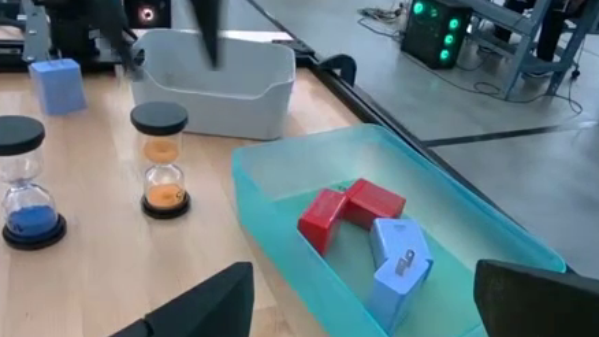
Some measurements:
> Suppose the picture is mirrored left-to-right. Is the blue-sand hourglass then to the left or right of the red block seen at 322,217?
right
> If you flipped this picture across its horizontal axis, on which side of the red block seen at 322,217 would the blue-sand hourglass be: left or right?
left
> Taking image rows numbered from the top, is the row of the blue-sand hourglass minus the row of the red block seen at 322,217 negative or positive?
negative
> Viewed upside down, would the blue-sand hourglass look higher in the photo than the red block seen at 322,217?
no
